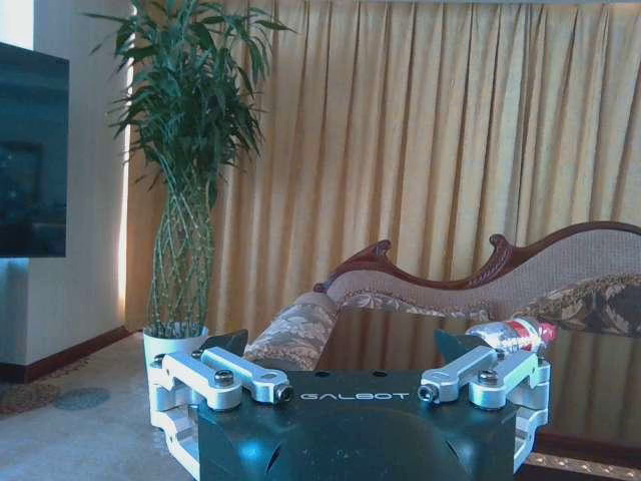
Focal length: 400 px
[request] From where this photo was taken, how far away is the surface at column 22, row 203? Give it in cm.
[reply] 176.9 centimetres
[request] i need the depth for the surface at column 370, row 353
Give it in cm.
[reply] 57.7 centimetres
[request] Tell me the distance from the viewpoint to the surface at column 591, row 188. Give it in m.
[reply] 2.342 metres
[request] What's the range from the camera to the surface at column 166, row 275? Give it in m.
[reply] 1.980 metres
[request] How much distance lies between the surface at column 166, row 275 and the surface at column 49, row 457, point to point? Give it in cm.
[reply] 86.5 centimetres
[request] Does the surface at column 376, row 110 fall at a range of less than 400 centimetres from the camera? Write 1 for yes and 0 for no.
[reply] 1
